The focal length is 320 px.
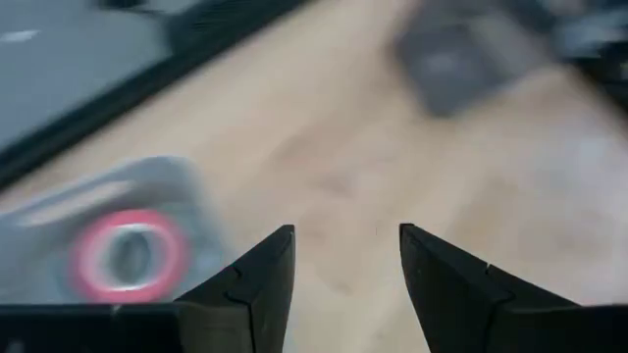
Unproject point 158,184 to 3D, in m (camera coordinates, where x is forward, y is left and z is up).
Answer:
(0.232, 0.116, -0.004)

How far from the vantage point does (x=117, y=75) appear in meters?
0.278

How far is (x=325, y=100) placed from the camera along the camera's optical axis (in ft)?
1.140

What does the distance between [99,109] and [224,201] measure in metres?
0.128

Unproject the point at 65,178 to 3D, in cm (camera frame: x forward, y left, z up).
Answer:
(25.0, 20.0, 0.1)

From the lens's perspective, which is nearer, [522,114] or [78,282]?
[78,282]

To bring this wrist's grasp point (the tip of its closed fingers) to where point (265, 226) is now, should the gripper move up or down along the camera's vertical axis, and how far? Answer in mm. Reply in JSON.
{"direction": "down", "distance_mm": 23}

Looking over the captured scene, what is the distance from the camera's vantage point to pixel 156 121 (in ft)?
0.938

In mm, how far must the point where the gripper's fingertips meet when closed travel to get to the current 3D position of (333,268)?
192

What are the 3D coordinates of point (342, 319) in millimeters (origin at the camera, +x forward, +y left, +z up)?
(280, -23, -123)

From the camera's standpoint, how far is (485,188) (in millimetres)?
376

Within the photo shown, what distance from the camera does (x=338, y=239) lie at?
30.2 centimetres

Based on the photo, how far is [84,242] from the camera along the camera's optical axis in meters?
0.196

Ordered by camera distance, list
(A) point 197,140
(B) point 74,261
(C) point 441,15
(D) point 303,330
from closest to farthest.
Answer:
(B) point 74,261 → (D) point 303,330 → (A) point 197,140 → (C) point 441,15

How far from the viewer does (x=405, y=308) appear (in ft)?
0.983

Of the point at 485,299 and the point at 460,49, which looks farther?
the point at 460,49

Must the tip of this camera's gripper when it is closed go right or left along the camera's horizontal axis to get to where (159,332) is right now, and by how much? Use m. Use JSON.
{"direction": "left", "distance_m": 0.028}

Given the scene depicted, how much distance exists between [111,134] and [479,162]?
39.3cm

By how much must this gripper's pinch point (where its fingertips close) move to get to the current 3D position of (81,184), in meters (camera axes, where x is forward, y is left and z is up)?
(0.080, 0.152, 0.016)

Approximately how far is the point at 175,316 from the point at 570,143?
0.566m

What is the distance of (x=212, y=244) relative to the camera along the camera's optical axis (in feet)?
0.867

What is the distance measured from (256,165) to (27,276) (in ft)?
0.596

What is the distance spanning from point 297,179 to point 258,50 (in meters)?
0.151

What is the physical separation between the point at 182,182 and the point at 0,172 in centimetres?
13.3

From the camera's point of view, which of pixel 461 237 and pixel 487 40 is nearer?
pixel 461 237

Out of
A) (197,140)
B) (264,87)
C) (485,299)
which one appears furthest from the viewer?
(264,87)

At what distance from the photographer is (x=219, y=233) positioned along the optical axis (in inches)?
10.65
